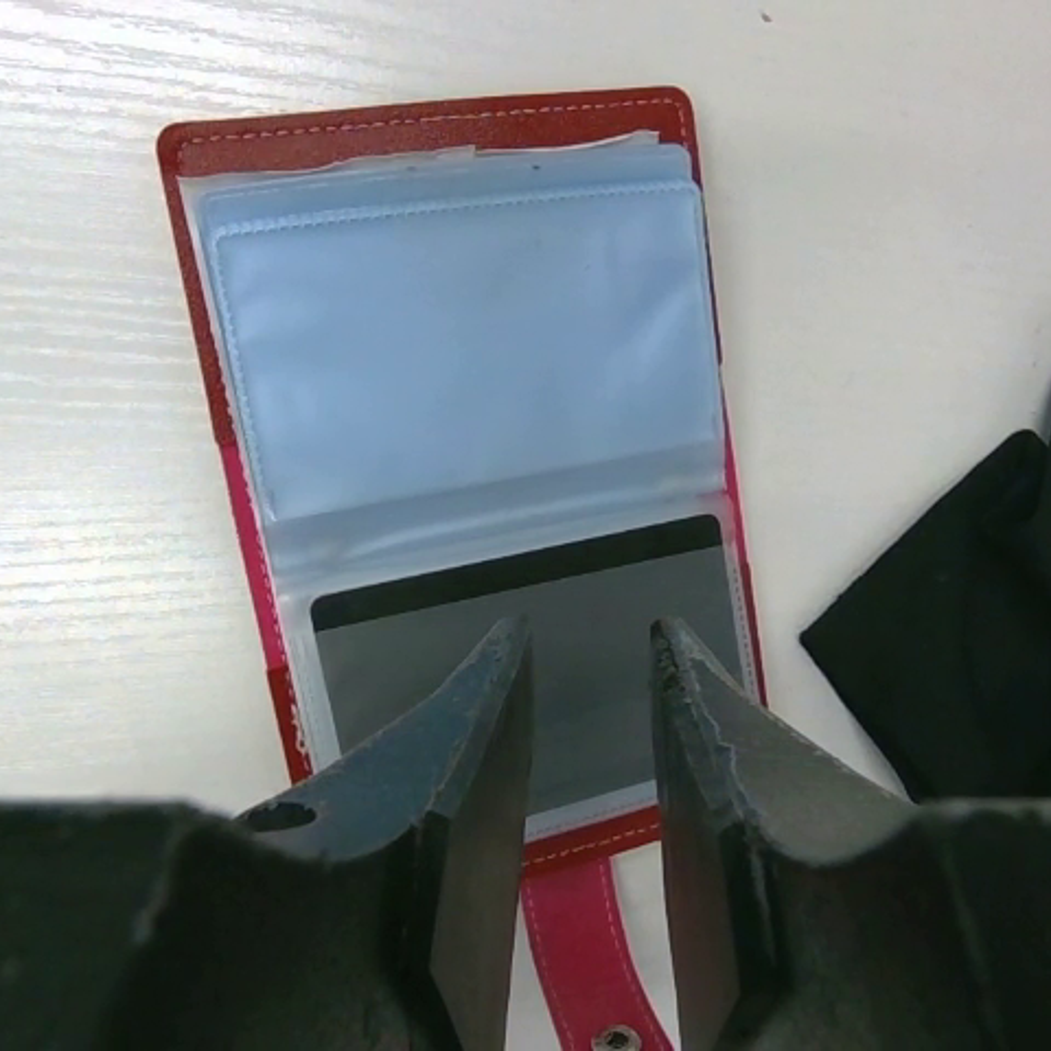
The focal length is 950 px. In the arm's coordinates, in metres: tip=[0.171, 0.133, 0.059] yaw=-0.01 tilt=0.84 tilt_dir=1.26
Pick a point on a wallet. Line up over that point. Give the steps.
Wallet: at (445, 250)
Going straight down, the gripper lands at: (523, 593)
Error right in the picture ≈ -0.015 m
Error up in the picture ≈ 0.067 m
Picture right, in the arm's axes = (cos(yaw), sin(yaw)) = (cos(-0.01), sin(-0.01)) = (1.000, -0.010)
Picture up, in the arm's axes = (-sin(yaw), cos(yaw)) = (0.010, 1.000)
Move = error right × picture right + error up × picture up = -0.015 × (1.000, -0.010) + 0.067 × (0.010, 1.000) = (-0.014, 0.067) m
New position = tip + move = (0.171, 0.133) + (-0.014, 0.067) = (0.157, 0.200) m
Distance to move = √((-0.014)² + 0.067²) = 0.068 m
Lined up before the move (within 0.02 m)? 0.068 ≥ 0.02, so no
